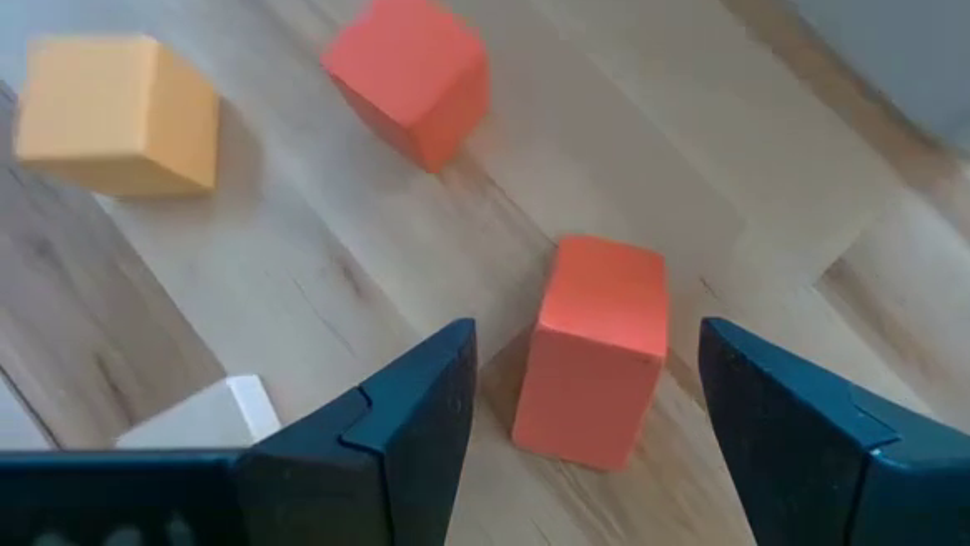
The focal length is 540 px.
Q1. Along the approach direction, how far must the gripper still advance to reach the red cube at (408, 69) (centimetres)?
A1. It's 3.9 cm.

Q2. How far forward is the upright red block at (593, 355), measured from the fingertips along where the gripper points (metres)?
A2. The upright red block at (593, 355): 0.008 m.

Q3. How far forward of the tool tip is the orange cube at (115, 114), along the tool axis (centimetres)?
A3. The orange cube at (115, 114) is 3.1 cm ahead.

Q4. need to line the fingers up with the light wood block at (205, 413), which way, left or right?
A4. I'm going with left.

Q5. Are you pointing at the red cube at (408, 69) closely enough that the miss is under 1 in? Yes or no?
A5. no

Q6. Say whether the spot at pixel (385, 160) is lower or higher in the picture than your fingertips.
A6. In the picture, the spot at pixel (385, 160) appears higher than the fingertips.

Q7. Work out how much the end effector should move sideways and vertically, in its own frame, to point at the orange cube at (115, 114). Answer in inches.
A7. Move 4.3 in left and 1.6 in up.

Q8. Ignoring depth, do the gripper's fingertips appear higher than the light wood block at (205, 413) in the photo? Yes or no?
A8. Yes.

